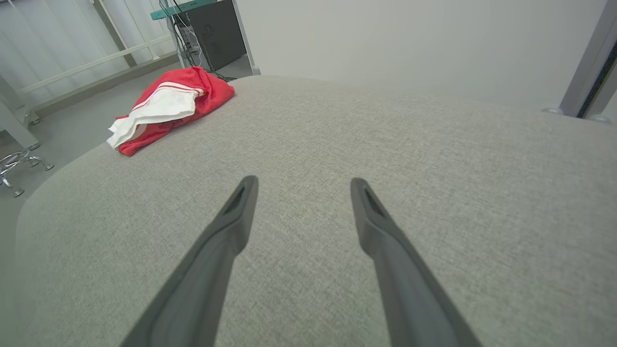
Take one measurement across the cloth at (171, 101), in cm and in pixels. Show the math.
Physical span ~ 17.4 cm
Edges: (114, 133), (215, 77)
Span in the image = sqrt((215 - 114)**2 + (133 - 77)**2) = 115 px
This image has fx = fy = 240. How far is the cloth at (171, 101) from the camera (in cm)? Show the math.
Depth = focal length * physical span / span in the image = 240 * 17.4 / 115 = 36.3 cm
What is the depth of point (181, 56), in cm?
186.6
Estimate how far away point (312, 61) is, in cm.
78.2
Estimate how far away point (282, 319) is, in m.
0.127
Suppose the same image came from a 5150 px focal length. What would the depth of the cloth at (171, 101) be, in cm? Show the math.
Depth = focal length * physical span / span in the image = 5150 * 17.4 / 115 = 779.2 cm
